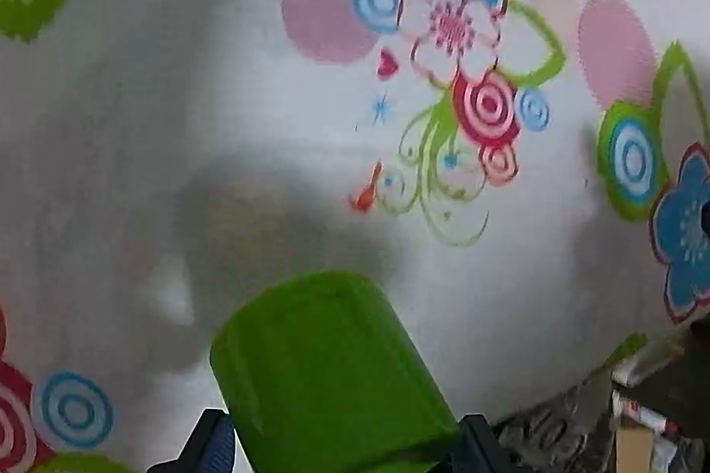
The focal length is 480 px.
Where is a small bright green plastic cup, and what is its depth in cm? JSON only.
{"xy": [336, 407], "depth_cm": 9.4}
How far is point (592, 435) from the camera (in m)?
0.34
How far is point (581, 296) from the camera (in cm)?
19.0
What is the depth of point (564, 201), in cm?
17.7
